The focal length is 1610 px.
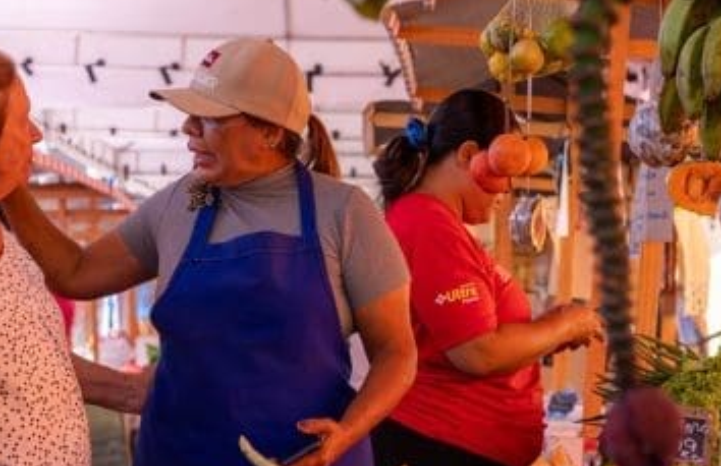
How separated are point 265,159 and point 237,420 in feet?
1.89

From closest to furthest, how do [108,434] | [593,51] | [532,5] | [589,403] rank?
[593,51], [532,5], [589,403], [108,434]

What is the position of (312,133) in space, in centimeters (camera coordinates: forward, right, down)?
(394, -12, -24)

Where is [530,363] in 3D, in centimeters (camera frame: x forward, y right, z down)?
(428, 44, 34)

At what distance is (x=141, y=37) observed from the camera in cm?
1201

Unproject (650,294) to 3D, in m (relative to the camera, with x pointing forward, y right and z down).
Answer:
(5.42, 0.95, 0.20)

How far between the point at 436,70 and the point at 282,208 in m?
5.23

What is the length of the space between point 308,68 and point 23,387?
1000 centimetres

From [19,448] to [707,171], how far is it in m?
2.83

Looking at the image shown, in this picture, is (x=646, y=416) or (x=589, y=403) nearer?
(x=646, y=416)

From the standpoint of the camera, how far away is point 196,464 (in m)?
3.43

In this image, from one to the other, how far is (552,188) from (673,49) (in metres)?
8.86

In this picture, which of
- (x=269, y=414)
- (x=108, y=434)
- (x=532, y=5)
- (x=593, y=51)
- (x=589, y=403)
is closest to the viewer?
(x=593, y=51)

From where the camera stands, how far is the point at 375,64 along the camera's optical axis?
13276mm

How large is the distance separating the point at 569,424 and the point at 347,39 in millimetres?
7727

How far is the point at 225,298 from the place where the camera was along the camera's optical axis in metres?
3.43

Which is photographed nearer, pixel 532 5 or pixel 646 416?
pixel 646 416

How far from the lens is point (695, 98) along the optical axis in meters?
2.70

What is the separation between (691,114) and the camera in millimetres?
2777

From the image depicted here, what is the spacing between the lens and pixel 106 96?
43.1 feet

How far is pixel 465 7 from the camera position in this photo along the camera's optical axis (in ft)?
22.7

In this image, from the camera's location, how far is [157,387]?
3536 mm
